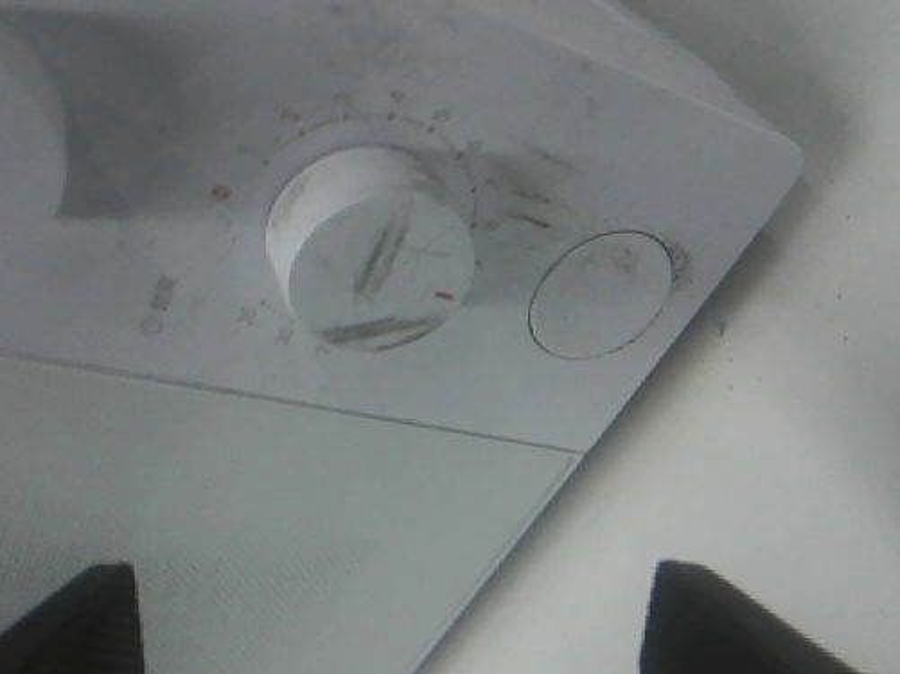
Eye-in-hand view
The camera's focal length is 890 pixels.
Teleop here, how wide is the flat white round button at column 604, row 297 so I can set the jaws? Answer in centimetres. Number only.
3.4
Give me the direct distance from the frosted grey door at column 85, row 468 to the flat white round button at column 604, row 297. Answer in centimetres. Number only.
12.2
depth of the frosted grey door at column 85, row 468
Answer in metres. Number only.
0.198
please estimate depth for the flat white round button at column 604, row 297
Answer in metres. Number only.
0.204
